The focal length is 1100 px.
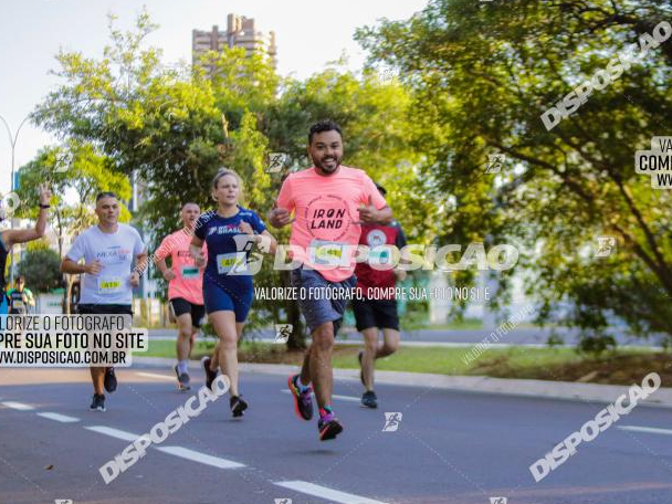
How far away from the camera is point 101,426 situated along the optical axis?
30.9 feet

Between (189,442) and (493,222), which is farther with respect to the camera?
(493,222)

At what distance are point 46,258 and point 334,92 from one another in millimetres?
56339

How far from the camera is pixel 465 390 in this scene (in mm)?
14657

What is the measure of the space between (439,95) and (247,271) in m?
6.94

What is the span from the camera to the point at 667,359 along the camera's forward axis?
1518 centimetres

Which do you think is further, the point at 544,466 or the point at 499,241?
the point at 499,241

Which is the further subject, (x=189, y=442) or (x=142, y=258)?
(x=142, y=258)

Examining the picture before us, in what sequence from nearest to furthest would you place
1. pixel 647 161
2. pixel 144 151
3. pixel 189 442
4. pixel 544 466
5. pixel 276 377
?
pixel 544 466
pixel 189 442
pixel 647 161
pixel 276 377
pixel 144 151

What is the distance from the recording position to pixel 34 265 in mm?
75044

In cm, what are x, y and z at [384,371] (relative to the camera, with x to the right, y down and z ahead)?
(75, 187, 1716)

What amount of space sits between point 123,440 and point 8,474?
5.25 feet

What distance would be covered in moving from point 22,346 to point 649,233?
31.1 ft

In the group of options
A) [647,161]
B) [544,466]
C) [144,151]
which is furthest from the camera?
[144,151]

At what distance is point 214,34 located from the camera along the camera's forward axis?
6626 centimetres

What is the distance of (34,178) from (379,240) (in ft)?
50.9

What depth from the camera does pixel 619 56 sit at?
14.0 m

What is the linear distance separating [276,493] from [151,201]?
1858 centimetres

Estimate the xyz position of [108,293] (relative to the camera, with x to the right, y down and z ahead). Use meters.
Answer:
(-2.20, 0.40, 10.81)

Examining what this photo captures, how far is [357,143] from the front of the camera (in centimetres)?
2358

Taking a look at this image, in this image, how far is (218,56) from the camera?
26.3 m

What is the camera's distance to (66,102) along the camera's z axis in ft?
82.2

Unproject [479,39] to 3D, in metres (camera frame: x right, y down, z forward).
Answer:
(1.89, -2.81, 14.57)
